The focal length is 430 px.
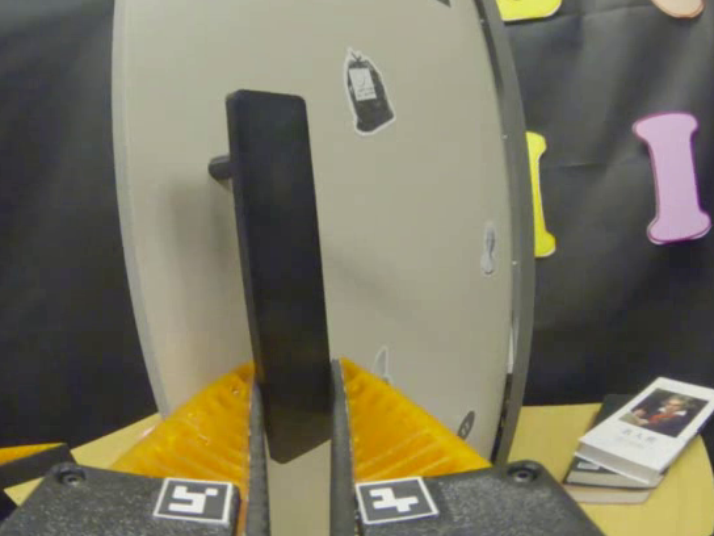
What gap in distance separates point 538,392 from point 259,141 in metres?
1.011

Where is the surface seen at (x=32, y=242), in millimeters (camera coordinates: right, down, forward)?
(-684, -34, 699)

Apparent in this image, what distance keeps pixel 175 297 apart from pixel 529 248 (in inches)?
13.63

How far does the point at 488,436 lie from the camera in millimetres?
417

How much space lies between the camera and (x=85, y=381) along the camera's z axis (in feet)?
2.574

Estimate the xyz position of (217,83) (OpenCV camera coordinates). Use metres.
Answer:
(-0.051, -0.076, 0.134)

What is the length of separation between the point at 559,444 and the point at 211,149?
820mm

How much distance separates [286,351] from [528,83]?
3.032 ft

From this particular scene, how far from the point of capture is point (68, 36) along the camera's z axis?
27.52 inches

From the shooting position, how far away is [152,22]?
0.356 feet

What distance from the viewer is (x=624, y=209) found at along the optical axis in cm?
77.8

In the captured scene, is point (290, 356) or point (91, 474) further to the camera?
point (290, 356)

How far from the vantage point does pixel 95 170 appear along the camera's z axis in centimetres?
79.9

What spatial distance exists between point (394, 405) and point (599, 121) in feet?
3.001

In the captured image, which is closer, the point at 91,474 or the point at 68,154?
the point at 91,474

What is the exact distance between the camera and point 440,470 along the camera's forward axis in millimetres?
86

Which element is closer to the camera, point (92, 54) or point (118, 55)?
point (118, 55)

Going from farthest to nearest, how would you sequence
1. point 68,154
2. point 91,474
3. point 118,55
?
point 68,154 → point 118,55 → point 91,474

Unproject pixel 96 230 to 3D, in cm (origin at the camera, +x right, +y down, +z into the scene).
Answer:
(-58.4, -7.8, 81.2)

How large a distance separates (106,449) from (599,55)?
145.0 cm

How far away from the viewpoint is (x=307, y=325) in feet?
0.455

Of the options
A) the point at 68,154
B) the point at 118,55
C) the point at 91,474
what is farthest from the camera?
the point at 68,154

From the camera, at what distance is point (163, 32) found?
11.3 cm
